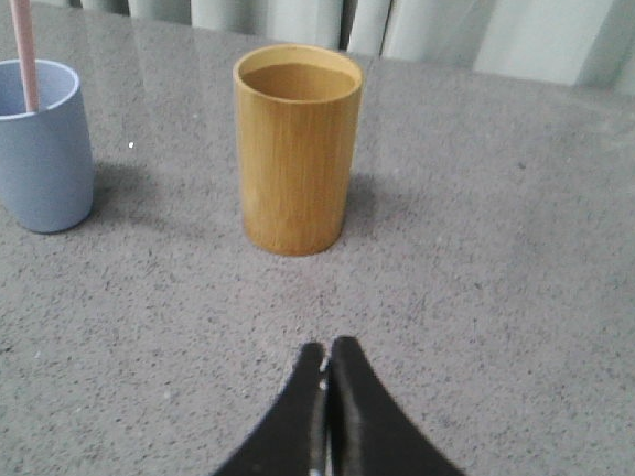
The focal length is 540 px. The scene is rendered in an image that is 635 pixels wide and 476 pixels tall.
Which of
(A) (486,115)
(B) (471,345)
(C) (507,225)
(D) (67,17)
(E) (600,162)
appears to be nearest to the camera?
(B) (471,345)

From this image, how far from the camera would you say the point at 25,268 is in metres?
0.381

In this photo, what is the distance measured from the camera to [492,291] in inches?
15.56

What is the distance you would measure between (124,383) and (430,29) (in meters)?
0.529

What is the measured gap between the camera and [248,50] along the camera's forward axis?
2.143 ft

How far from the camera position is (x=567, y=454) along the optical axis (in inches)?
12.09

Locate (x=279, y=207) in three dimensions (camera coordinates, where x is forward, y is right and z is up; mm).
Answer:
(367, -26, 21)

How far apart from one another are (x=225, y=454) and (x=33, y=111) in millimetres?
232

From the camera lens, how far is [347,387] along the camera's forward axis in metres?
0.091

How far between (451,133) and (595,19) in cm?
21.6

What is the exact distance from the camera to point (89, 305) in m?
0.361

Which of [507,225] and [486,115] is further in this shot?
[486,115]

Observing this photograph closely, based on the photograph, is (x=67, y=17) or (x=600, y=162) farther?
(x=67, y=17)

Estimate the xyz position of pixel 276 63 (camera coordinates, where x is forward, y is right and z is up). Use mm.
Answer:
(369, -28, 119)

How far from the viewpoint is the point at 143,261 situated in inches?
15.46

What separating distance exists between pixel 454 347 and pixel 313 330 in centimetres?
9.3

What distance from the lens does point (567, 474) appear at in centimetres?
29.8

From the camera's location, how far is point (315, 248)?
40.6cm

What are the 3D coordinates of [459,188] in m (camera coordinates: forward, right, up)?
(0.485, 0.127, 0.044)

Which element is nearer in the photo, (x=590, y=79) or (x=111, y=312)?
(x=111, y=312)

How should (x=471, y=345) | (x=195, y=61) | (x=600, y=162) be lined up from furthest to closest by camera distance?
1. (x=195, y=61)
2. (x=600, y=162)
3. (x=471, y=345)

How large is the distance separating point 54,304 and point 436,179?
32.5 centimetres

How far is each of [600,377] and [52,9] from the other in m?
0.725
